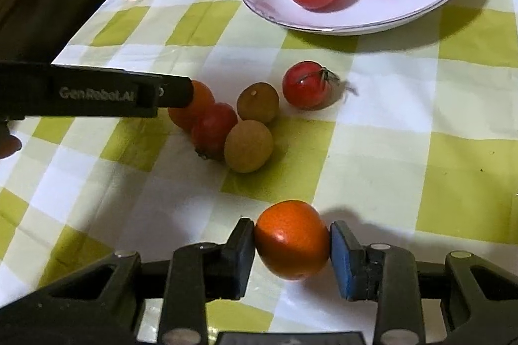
Grasp planning: width of the tan round fruit near x=249, y=144? Reply in plain English. -> Looks like 26 millimetres.
What's the range from the camera to the tan round fruit near x=249, y=144? Reply in plain English. -> 208 millimetres.
